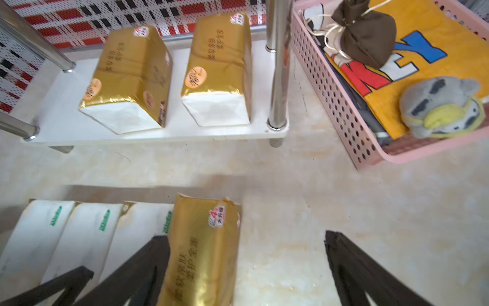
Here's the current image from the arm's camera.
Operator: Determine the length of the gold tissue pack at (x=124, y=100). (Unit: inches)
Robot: Around 6.5 inches long.
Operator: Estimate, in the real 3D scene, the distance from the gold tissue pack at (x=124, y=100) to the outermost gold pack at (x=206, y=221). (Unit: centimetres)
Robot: Somewhere around 18.5 centimetres.
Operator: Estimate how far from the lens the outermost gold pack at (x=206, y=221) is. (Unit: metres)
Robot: Estimated at 0.213 metres.
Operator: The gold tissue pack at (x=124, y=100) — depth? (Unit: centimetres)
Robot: That's 23.0 centimetres.
